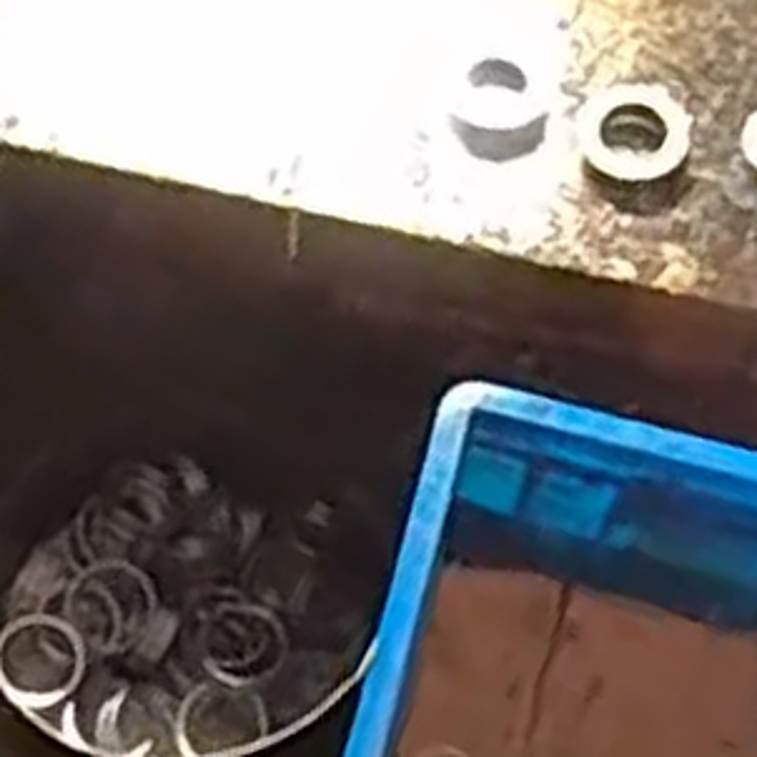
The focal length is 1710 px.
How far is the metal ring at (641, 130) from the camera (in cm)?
76.9
